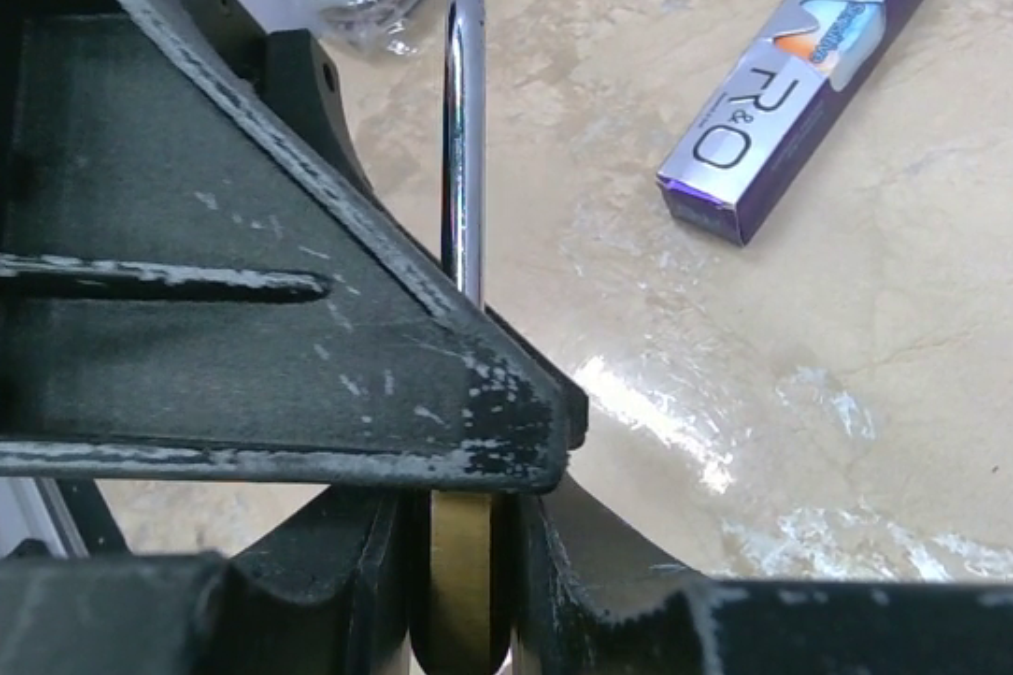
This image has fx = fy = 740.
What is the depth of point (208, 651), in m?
0.03
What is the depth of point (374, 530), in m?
0.09
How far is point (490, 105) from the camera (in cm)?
49.4
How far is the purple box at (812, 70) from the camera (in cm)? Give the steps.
Physical size ≈ 6.0 cm
Endpoints: (759, 32), (851, 99)
Size in the image = √((851 - 759)² + (99 - 32)²) = 114 px
Distance from the camera = focal length × physical size / size in the image = 740 × 6.0 / 114 = 38.9 cm
